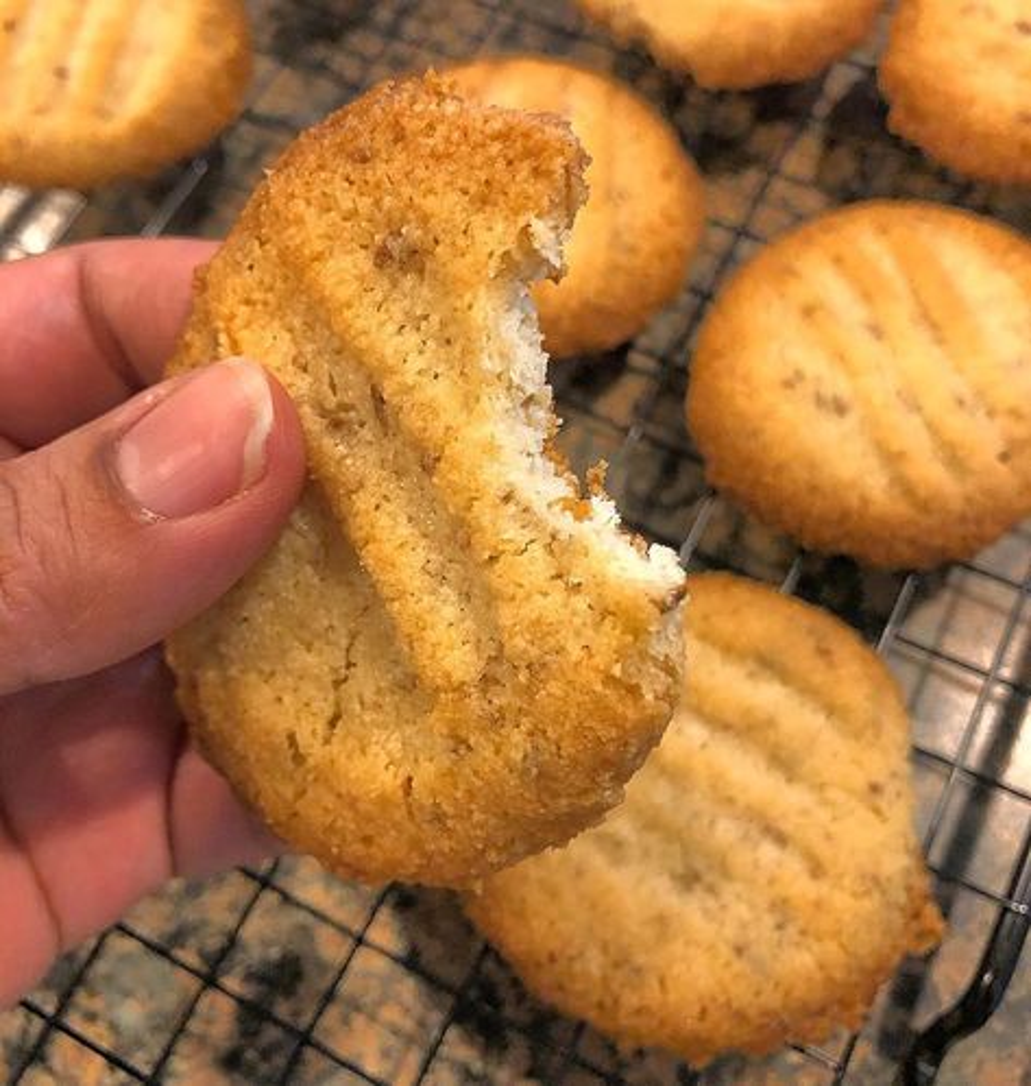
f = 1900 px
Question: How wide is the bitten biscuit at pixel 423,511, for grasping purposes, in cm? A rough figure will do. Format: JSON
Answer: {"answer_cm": 4}

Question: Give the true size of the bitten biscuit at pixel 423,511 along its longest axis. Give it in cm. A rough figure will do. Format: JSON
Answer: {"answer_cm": 7}

